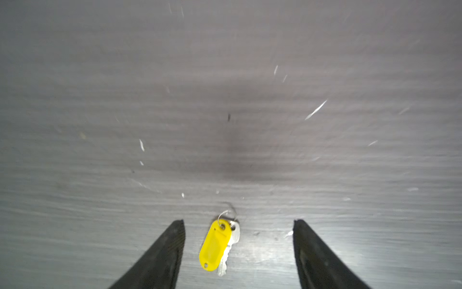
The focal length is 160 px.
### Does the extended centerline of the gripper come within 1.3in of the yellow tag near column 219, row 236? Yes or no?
no

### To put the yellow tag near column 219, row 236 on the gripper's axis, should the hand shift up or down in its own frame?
down

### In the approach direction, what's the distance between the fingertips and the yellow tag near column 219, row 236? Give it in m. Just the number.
0.041

